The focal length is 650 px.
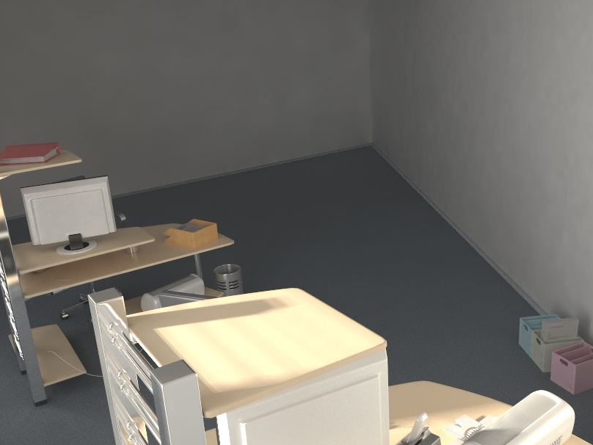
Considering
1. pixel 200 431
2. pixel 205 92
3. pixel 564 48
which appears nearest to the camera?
pixel 200 431

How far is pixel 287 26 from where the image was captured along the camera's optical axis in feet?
30.9

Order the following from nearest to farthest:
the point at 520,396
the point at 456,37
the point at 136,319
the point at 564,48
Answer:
the point at 136,319 < the point at 520,396 < the point at 564,48 < the point at 456,37

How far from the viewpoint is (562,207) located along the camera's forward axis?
429cm

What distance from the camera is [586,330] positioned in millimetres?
4121

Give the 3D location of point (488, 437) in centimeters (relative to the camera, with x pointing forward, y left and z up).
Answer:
(208, -61, -69)

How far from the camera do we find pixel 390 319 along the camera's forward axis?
481cm

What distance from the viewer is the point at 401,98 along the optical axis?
8.48m

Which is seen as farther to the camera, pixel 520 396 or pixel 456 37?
pixel 456 37

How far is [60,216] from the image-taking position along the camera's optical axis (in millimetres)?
4013

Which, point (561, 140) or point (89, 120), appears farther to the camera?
point (89, 120)

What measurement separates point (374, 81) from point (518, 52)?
541 centimetres

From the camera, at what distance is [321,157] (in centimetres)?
1008

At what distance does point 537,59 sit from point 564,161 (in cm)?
77

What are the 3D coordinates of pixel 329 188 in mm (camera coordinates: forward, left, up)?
(8361, -419, 437)

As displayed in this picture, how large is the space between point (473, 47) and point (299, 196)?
3.07 m

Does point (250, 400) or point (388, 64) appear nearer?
point (250, 400)

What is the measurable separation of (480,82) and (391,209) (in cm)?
209

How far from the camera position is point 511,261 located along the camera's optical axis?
524cm

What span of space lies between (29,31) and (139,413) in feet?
23.6

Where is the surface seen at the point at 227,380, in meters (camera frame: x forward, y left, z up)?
(1.41, 0.15, -0.34)

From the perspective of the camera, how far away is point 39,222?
3.99m

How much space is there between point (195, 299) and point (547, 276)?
9.27ft
